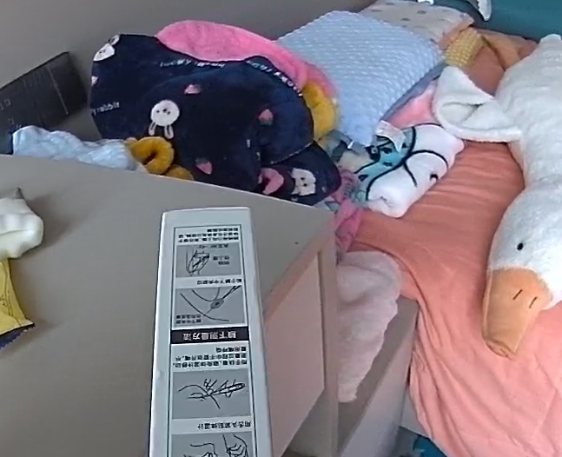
I'm trying to tell which is farther from the camera, pixel x=476, y=22 or the long grey carton at x=210, y=395.
pixel x=476, y=22
Which is nearest the camera out of pixel x=131, y=46 and pixel x=403, y=23?
pixel x=131, y=46
Camera-to-pixel x=343, y=274 range?
68.9 centimeters
Pixel x=400, y=403 is how far from the camera?
83.5 centimeters
Would you say pixel x=116, y=401 or pixel x=425, y=432 is farther from the camera?
pixel x=425, y=432
